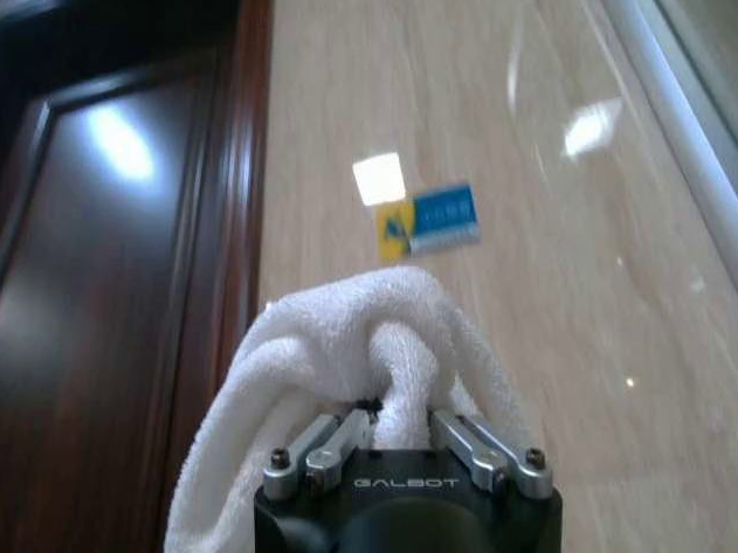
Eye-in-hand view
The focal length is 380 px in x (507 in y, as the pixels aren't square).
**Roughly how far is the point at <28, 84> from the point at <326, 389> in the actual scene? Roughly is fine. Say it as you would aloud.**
one hundred two centimetres

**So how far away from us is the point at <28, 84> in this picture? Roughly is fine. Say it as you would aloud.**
eighty-two centimetres

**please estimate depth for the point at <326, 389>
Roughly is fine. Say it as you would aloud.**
eighteen centimetres

